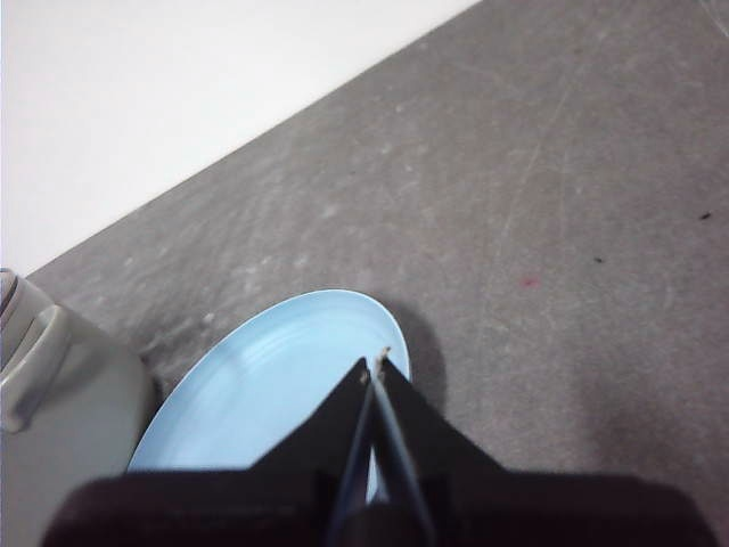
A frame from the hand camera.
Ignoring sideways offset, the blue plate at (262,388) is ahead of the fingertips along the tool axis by 18 centimetres.
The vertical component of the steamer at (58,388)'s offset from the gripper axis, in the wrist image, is 10 centimetres down.
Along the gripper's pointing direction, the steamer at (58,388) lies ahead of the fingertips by 14 centimetres.
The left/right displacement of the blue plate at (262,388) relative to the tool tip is 7 centimetres to the left.
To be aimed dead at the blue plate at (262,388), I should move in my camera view down.
